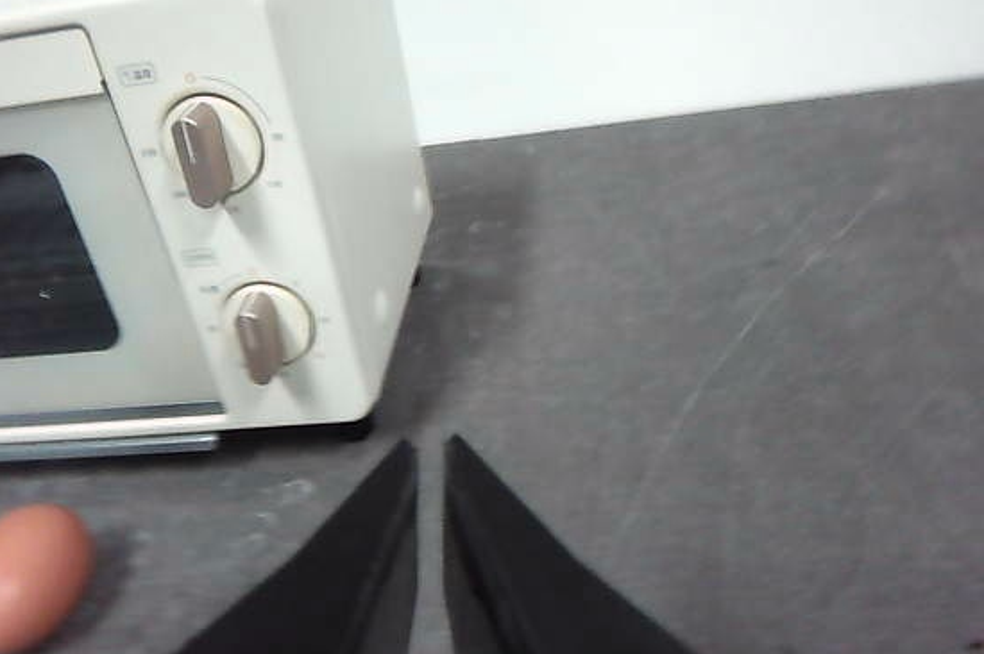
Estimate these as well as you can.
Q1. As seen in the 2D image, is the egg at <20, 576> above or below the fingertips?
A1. The egg at <20, 576> appears below the fingertips in the 2D image.

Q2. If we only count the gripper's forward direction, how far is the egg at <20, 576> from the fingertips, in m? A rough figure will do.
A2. About 0.12 metres, forward only.

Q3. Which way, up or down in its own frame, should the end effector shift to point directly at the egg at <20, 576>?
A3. The gripper should go down.

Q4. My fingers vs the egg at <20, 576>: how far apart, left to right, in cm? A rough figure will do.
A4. 14 centimetres left, roughly.

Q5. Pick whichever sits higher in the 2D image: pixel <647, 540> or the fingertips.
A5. In the 2D image, the fingertips appear higher than pixel <647, 540>.

